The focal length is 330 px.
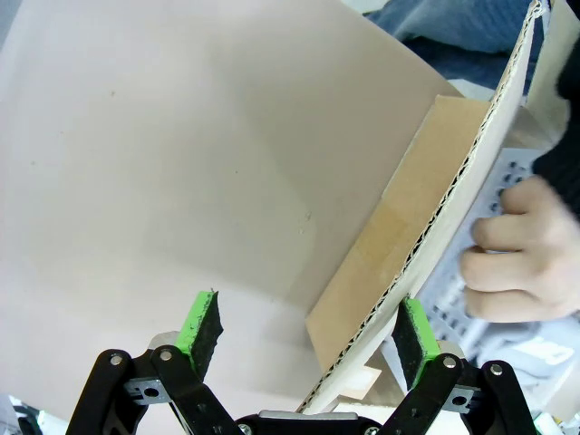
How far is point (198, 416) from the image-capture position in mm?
69

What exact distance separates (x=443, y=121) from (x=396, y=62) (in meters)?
0.064

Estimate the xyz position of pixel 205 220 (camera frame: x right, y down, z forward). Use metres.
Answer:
(-0.071, -0.001, 0.268)

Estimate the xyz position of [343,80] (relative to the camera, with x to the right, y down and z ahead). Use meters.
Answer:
(0.042, -0.114, 0.244)

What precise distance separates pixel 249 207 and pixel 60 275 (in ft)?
0.652

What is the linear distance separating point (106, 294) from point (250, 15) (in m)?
0.277

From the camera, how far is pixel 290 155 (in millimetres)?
261

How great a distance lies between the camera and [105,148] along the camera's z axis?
0.754ft

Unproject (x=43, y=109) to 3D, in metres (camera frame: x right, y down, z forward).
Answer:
(-0.204, -0.093, 0.205)

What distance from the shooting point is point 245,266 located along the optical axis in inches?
11.47

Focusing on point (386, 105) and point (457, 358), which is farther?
point (386, 105)

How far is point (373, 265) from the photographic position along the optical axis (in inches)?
10.35

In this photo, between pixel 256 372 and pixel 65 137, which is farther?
pixel 256 372

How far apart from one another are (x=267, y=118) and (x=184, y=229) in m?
0.115

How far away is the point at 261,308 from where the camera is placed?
312mm

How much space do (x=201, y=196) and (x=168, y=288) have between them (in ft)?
0.314

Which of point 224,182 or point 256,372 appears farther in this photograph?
point 256,372

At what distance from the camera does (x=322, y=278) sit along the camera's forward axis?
310mm

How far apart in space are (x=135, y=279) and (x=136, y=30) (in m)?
0.214

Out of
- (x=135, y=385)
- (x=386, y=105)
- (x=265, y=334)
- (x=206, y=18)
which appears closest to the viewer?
(x=135, y=385)

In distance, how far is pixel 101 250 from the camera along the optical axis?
0.854 ft

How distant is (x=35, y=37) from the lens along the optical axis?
0.589ft

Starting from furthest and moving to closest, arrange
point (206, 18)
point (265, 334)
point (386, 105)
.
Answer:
point (265, 334)
point (386, 105)
point (206, 18)
